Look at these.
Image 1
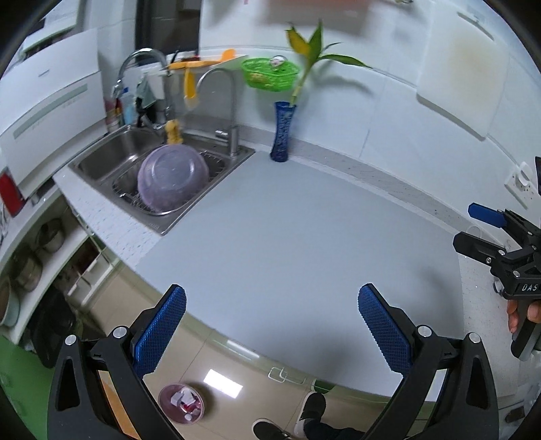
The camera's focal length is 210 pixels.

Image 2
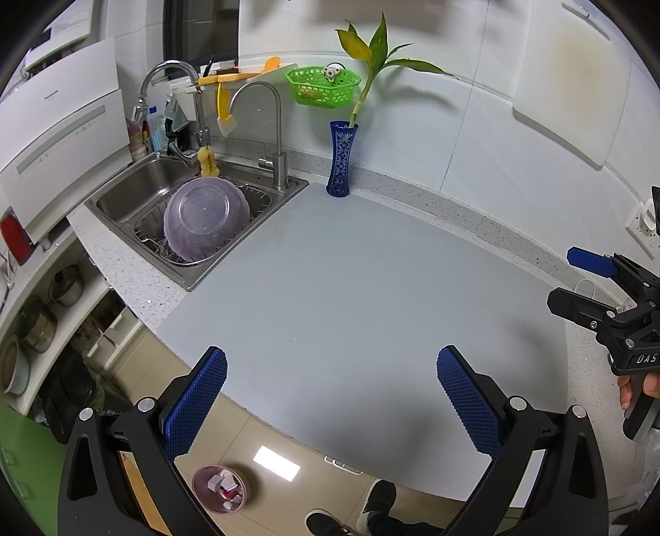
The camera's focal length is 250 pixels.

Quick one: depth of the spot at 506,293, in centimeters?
43.0
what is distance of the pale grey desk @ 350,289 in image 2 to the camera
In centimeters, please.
40.9
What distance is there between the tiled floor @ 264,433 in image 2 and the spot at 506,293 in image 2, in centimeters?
103.2
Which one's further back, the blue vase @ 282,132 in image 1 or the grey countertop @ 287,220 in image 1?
blue vase
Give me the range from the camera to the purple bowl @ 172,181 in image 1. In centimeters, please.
45.8
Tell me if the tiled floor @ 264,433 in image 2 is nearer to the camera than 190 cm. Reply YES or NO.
YES.
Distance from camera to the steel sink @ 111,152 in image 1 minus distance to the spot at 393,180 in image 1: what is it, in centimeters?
18.5
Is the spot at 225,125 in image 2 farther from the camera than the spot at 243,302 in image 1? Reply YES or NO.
YES.
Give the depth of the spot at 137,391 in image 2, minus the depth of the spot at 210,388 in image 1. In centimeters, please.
13.3
